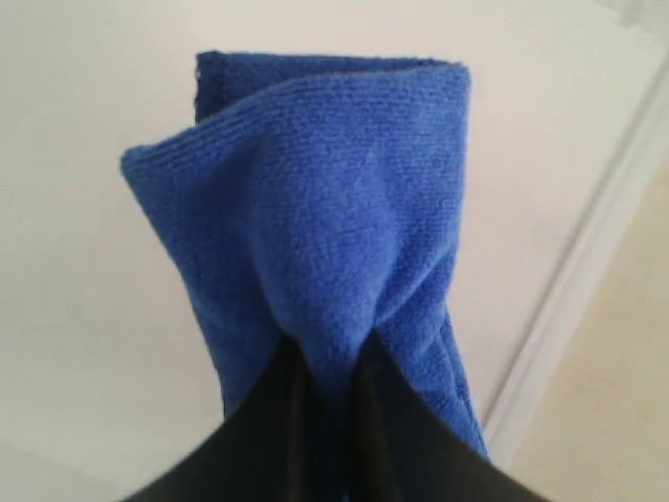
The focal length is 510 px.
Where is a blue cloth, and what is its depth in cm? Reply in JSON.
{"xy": [303, 209], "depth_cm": 9.7}
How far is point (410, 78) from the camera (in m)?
0.101
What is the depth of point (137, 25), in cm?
18.4
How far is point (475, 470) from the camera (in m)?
0.069
